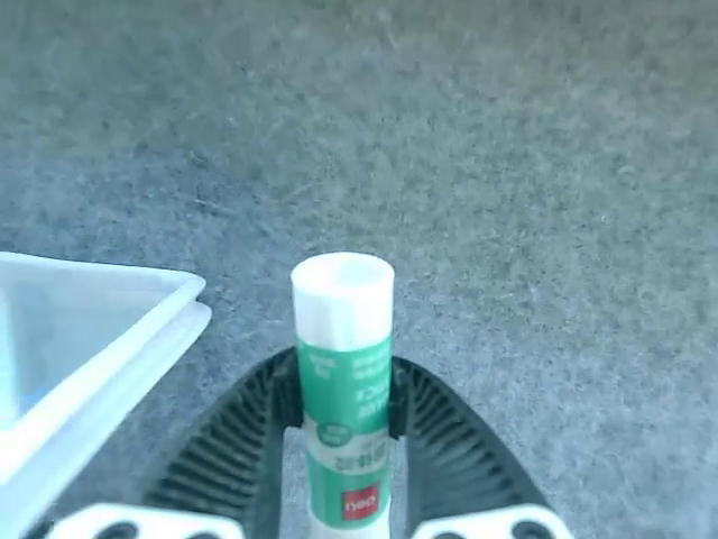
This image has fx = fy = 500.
How much more depth does the spot at pixel (60,54) have than the spot at pixel (256,418), in centimeters?

21.1

How much more depth does the spot at pixel (177,282) have than the green-and-white glue stick at (342,338), in centimeters?

15.7

How much distance separates the camera from the spot at pixel (93,73), in centimeters?

30.8

Quick one: depth of the spot at pixel (28,241), in centimeters?

28.4

Distance, the green-and-white glue stick at (342,338) to the spot at pixel (256,418), in centimeters?

2.4

How far apart are the spot at pixel (604,243) and the spot at pixel (60,54) in real space, point to point, in centimeters?

34.0

Tell me the distance between the camera and the spot at pixel (604,243). (in centimeters)

26.5

